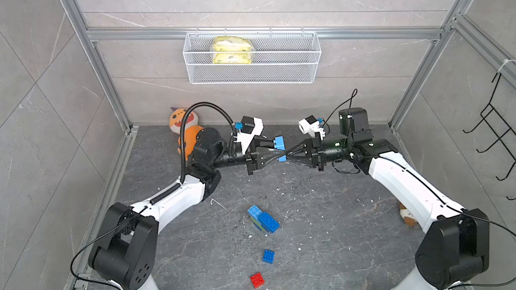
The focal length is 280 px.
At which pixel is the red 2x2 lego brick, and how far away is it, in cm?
(257, 279), 81.2 cm
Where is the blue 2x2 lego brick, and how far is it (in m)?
(268, 256), 0.852 m
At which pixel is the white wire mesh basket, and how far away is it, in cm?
(225, 58), 88.3 cm
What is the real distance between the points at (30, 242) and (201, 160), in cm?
51.5
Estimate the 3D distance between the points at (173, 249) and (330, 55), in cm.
85.8
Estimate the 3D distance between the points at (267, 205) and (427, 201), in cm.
55.7
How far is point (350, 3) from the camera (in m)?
0.88
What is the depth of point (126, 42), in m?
0.98
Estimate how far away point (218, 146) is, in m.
0.65
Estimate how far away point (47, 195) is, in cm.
79.4
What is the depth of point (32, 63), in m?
0.74
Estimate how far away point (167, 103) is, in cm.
118.3
